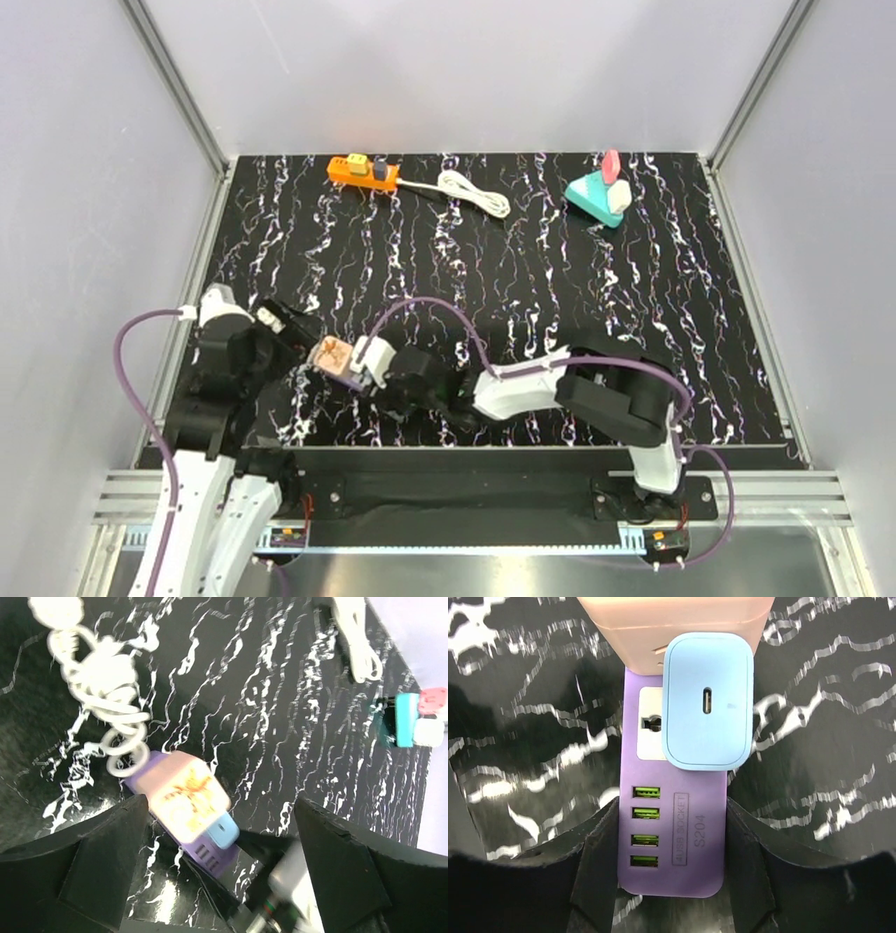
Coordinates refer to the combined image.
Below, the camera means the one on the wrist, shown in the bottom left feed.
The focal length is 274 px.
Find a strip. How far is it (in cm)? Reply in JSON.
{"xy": [203, 852], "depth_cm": 30.8}
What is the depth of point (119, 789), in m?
0.28
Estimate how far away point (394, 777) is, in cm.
67.8
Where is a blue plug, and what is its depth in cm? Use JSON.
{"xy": [225, 833], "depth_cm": 26.8}
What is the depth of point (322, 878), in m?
0.11
